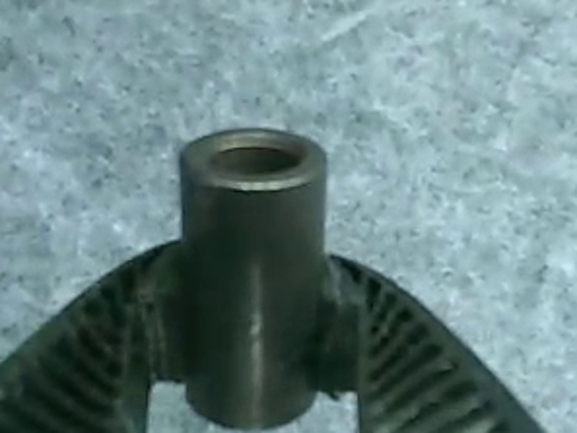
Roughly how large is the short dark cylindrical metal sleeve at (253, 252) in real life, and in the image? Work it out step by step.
True size ≈ 3.8 cm
Edge pixels: (253, 131), (253, 428)
Size in the image = 428 - 131 = 297 px
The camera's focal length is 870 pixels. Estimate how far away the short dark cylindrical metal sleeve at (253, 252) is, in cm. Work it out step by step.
Distance = focal length × true size / size in the image = 870 × 3.8 / 297 = 11.1 cm
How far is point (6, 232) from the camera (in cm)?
15.0
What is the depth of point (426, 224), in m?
0.156
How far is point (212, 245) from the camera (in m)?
0.106
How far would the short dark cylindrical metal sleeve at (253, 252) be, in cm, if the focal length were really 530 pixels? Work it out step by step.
Distance = focal length × true size / size in the image = 530 × 3.8 / 297 = 6.8 cm
